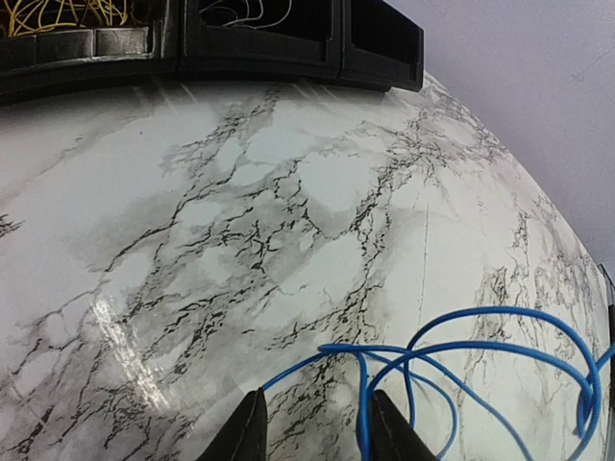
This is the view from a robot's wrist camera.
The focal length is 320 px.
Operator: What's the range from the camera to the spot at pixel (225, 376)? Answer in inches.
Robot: 4.1 inches.
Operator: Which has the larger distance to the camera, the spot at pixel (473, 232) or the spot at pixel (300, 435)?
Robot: The spot at pixel (473, 232).
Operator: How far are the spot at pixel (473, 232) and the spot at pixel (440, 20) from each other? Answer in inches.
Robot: 17.9 inches.
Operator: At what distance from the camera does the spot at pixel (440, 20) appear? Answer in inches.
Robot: 18.0 inches.
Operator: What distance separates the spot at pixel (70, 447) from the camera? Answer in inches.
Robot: 2.6 inches.
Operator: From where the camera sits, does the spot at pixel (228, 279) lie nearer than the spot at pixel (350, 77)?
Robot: Yes.
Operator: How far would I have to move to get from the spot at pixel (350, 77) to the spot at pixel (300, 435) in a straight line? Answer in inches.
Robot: 9.3 inches.
